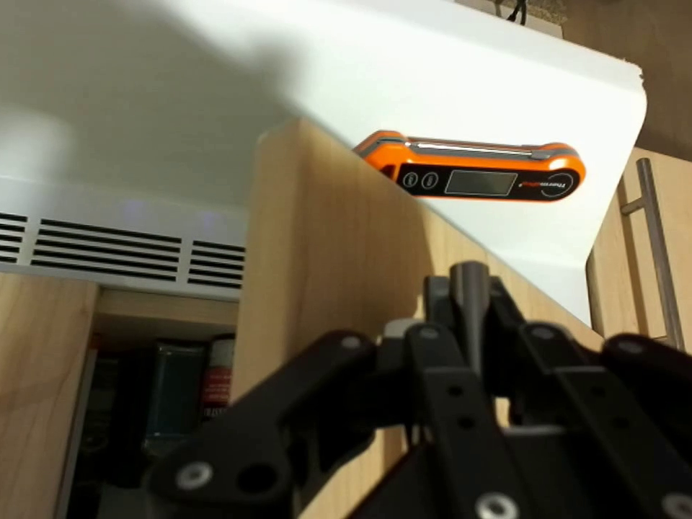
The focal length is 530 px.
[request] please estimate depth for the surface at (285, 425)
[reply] 96 millimeters.
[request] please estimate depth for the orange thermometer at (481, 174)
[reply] 341 millimeters.
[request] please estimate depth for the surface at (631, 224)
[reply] 488 millimeters.
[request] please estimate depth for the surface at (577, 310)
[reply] 447 millimeters.
